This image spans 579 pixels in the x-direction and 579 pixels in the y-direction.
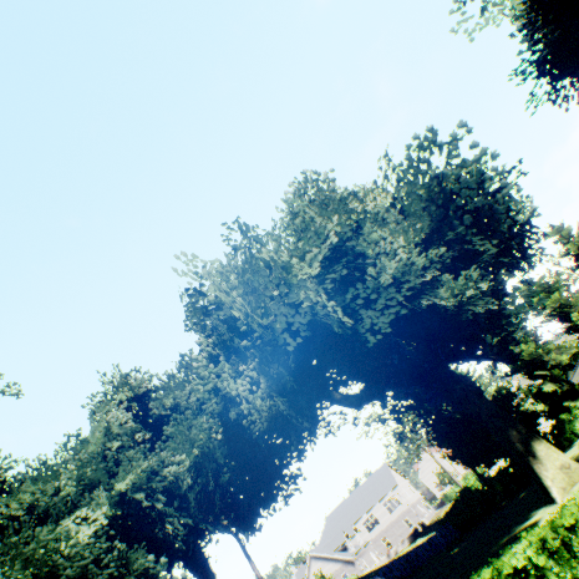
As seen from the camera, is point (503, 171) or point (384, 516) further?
point (384, 516)

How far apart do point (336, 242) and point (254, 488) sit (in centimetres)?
2845

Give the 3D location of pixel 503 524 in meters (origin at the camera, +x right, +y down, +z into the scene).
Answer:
(13.51, 15.12, 25.46)

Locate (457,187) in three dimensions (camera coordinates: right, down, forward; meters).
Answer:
(8.32, -4.97, 21.90)

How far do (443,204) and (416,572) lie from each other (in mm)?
26516

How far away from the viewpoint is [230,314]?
27005 mm

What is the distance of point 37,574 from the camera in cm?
1843

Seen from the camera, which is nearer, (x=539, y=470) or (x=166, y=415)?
(x=539, y=470)

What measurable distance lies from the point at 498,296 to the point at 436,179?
9.56 m

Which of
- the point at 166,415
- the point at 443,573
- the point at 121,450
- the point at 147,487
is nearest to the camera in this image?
the point at 443,573

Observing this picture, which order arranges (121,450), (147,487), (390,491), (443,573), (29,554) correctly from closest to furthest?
(29,554), (443,573), (147,487), (121,450), (390,491)

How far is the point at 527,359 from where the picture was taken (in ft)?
123

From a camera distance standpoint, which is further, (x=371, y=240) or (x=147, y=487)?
(x=147, y=487)

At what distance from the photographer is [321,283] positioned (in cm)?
2034

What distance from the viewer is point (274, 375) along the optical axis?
23053 millimetres

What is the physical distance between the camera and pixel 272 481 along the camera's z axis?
35.3 metres

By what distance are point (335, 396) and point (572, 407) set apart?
21.2 m

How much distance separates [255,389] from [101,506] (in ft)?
47.1

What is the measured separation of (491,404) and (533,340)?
18124 millimetres

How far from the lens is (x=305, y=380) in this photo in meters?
25.4

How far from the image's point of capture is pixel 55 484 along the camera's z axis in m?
30.1

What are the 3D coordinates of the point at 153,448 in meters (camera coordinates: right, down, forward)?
(-13.97, 16.39, 37.98)

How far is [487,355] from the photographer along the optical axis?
29914mm
